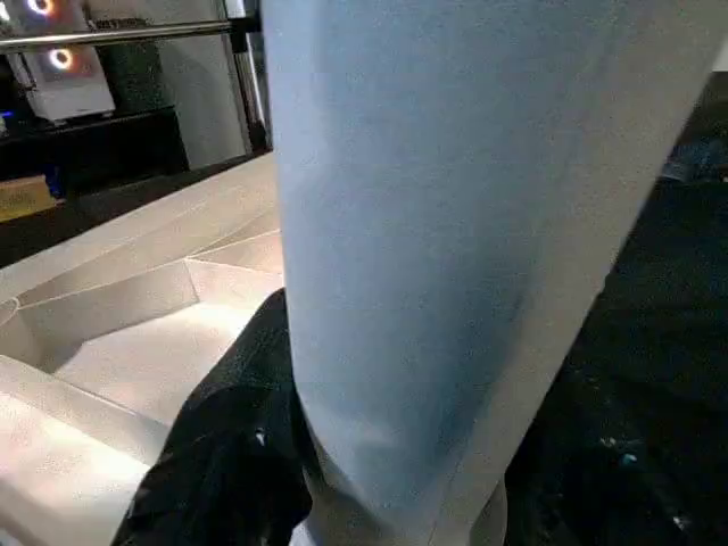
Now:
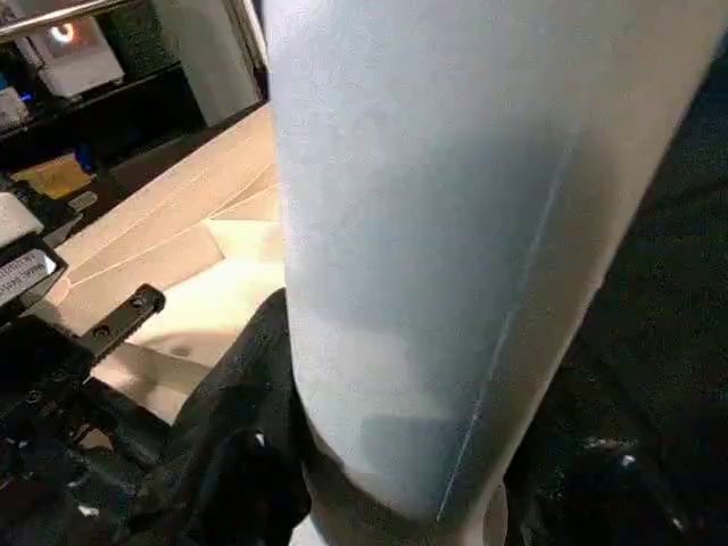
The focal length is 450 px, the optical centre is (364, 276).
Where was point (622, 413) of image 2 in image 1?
on the gripper
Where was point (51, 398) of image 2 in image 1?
out of view
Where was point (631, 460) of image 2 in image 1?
on the gripper
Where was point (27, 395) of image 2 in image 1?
out of view
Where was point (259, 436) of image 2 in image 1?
on the gripper
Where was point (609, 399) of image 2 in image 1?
on the gripper
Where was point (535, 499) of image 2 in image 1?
on the gripper
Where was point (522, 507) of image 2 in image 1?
on the gripper
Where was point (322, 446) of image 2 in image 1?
on the gripper
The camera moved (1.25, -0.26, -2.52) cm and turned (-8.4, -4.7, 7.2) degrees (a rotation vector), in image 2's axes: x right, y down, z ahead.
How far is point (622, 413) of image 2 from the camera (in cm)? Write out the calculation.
In image 1: it moves with the camera, so can't triangulate
Depth by eye: about 6.2 cm
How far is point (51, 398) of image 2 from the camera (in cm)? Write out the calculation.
In image 1: out of view, so can't triangulate
Depth by eye: about 17.3 cm
